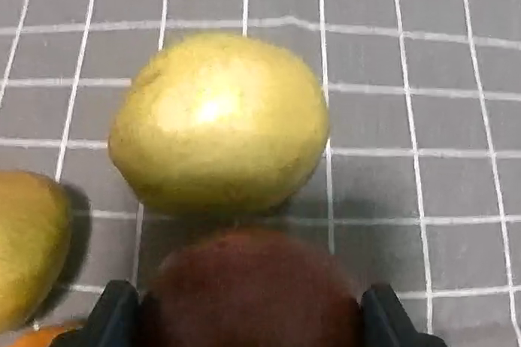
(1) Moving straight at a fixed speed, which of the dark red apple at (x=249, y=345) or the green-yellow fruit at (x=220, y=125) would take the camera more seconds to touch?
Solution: the green-yellow fruit
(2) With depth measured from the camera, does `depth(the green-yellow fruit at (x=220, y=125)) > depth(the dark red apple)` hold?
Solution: yes
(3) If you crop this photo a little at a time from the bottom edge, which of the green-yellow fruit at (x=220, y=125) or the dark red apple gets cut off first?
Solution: the dark red apple
